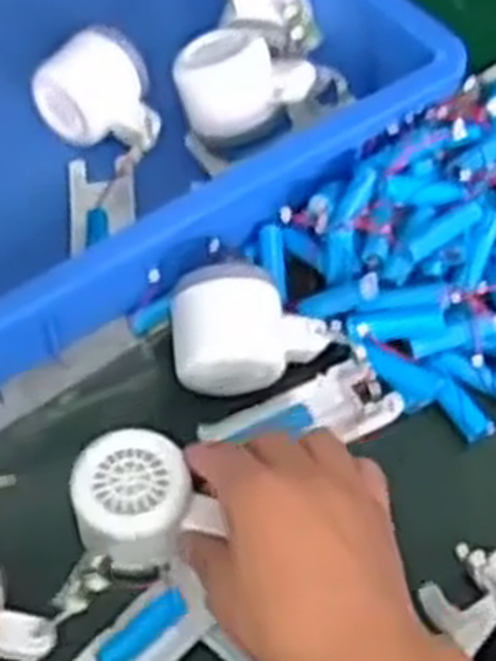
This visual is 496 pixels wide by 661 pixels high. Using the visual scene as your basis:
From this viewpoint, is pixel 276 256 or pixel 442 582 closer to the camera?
pixel 442 582

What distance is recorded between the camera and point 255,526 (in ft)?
1.584

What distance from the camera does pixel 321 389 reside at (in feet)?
2.067

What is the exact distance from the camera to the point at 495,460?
1.992ft

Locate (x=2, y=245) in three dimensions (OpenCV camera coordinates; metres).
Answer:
(-0.149, -0.052, 0.688)

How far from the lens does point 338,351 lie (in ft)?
2.112

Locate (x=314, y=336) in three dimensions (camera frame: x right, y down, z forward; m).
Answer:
(0.036, 0.003, 0.632)

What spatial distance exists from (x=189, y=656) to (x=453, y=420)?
188 mm

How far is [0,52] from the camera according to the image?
81.9 centimetres

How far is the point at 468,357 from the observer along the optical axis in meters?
0.629

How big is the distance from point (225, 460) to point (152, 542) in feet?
0.243

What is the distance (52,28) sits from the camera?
0.837 m

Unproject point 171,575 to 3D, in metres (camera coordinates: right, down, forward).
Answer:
(-0.038, 0.121, 0.562)

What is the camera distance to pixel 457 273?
0.648 meters

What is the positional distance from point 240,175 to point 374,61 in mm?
124

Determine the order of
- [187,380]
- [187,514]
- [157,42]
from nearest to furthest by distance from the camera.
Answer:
[187,514] < [187,380] < [157,42]

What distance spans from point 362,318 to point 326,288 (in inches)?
1.20

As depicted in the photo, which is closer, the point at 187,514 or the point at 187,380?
the point at 187,514

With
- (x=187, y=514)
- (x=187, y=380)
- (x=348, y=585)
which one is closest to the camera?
(x=348, y=585)

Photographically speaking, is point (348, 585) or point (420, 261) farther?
point (420, 261)

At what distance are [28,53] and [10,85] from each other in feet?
0.127

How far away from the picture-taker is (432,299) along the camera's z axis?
62.6cm

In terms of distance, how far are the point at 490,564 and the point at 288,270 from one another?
199 millimetres
